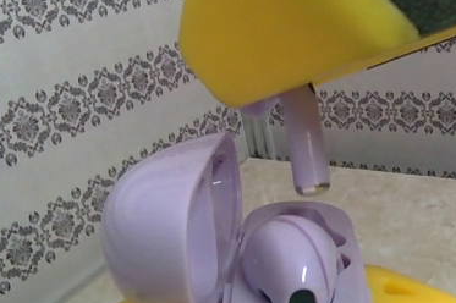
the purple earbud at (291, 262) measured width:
1.4 centimetres
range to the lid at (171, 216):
5.7 centimetres
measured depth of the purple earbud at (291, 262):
6.1 centimetres
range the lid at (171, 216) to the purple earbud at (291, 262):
1.6 centimetres
